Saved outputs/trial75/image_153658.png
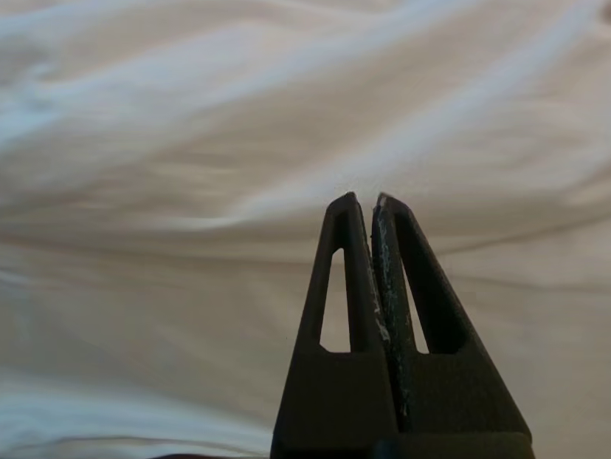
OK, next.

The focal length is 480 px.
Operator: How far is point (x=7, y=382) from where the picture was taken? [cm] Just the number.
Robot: 49.0
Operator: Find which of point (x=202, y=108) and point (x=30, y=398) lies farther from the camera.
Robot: point (x=30, y=398)
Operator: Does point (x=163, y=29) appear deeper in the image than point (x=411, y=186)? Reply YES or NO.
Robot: YES
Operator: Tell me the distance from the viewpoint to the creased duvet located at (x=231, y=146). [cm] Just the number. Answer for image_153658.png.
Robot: 29.3
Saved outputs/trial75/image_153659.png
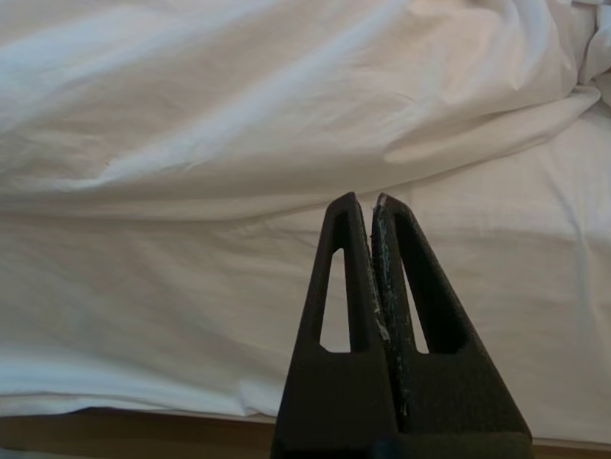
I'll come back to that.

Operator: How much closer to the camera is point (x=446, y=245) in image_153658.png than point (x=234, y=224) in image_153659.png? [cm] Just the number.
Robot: 6.9
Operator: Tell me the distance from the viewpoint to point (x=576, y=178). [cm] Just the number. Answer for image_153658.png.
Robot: 26.8
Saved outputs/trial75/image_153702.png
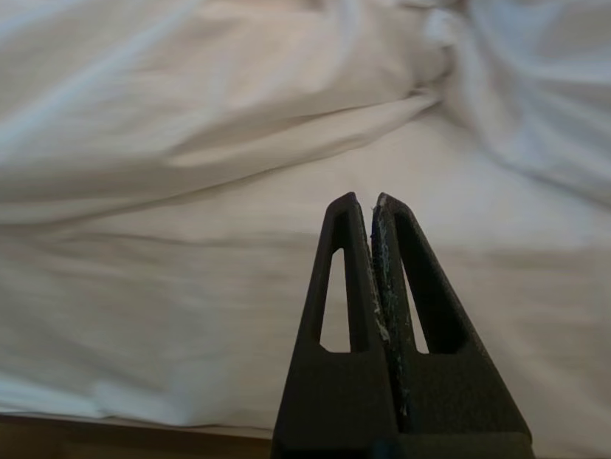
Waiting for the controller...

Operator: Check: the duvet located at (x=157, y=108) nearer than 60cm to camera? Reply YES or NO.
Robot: YES
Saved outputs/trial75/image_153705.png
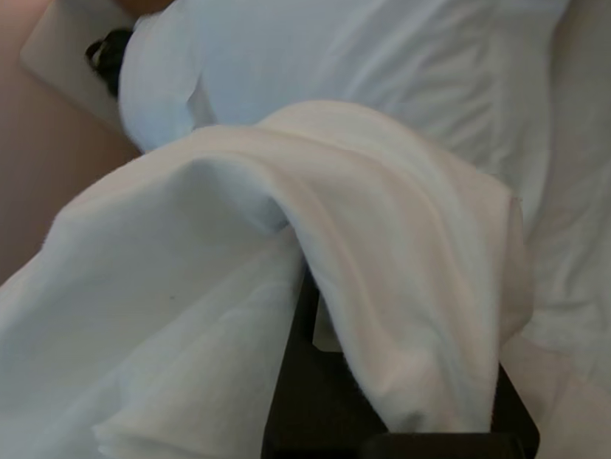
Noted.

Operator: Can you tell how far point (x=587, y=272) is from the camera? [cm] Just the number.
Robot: 38.9
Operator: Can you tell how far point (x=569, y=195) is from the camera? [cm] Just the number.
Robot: 39.4
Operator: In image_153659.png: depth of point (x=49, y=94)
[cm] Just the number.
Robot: 33.7
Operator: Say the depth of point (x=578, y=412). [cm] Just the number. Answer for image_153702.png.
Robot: 36.6
